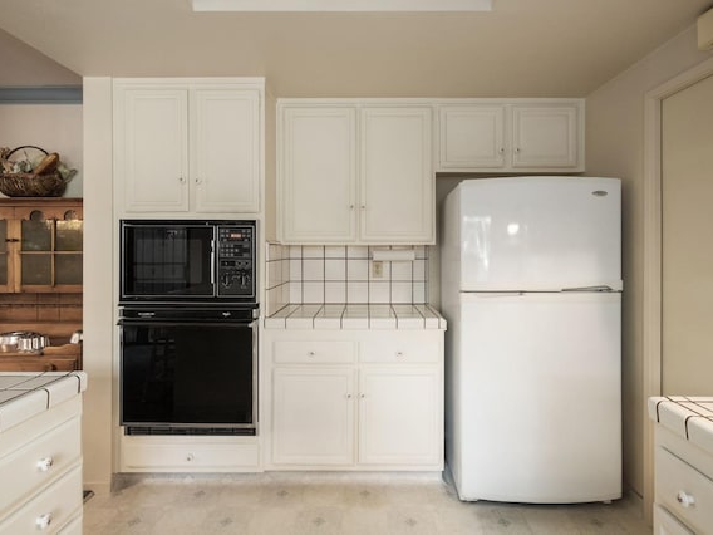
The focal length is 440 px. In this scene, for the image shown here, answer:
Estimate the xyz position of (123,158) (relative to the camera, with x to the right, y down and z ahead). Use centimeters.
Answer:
(-126, -59, 240)

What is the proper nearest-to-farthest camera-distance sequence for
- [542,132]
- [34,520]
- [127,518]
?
[34,520] → [127,518] → [542,132]

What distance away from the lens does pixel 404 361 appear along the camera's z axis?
2.41m

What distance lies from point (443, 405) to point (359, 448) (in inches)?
20.6

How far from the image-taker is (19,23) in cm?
182

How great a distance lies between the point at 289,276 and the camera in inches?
121

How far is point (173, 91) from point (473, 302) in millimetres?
1943

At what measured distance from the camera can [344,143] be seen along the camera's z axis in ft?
8.71

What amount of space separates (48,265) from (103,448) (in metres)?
1.30

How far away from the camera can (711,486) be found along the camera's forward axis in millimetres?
1005

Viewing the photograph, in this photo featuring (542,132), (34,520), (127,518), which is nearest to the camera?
(34,520)

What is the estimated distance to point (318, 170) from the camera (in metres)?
2.67

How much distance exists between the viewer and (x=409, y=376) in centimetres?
241

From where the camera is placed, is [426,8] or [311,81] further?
[311,81]

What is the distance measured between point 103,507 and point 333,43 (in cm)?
253

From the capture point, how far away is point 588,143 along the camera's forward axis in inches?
104

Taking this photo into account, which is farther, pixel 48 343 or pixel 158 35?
pixel 48 343

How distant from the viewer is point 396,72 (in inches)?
89.7

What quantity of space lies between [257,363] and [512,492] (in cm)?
144

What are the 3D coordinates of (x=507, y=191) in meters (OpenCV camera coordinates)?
(0.73, -0.37, 2.14)

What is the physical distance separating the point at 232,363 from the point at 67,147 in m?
2.00

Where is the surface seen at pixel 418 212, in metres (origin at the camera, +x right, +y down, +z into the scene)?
(0.38, -0.33, 2.67)

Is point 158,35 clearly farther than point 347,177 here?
No
